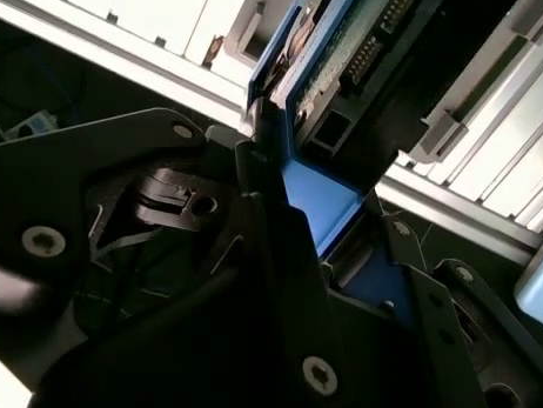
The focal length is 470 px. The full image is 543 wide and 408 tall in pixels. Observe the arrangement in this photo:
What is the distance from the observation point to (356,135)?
0.407 ft

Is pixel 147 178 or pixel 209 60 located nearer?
pixel 147 178

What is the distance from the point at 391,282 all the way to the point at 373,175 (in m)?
0.03

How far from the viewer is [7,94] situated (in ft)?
4.05

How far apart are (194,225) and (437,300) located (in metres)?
0.06

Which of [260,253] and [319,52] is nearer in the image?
[260,253]

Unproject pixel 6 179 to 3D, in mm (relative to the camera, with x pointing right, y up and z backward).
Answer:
(-43, 4, -74)

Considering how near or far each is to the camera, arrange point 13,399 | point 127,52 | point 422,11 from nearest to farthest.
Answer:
point 13,399 → point 422,11 → point 127,52

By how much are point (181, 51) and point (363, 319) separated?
1.056ft

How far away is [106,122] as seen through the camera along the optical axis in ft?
0.32

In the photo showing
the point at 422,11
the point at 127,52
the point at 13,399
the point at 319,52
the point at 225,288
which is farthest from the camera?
the point at 127,52

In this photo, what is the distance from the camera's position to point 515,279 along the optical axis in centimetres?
50.2

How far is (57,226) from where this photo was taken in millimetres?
71

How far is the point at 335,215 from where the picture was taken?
0.13 m

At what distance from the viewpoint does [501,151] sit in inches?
16.19

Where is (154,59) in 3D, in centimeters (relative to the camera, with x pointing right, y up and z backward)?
(-9.4, 11.7, -36.8)

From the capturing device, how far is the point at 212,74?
37.4 cm

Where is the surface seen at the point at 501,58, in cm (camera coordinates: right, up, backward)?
(17.8, 11.3, -35.5)

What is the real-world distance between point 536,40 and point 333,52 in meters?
0.27

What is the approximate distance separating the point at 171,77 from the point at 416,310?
330mm

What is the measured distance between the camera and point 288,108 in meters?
0.15

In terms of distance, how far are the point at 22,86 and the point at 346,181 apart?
1.33 meters

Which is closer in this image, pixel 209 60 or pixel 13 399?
pixel 13 399
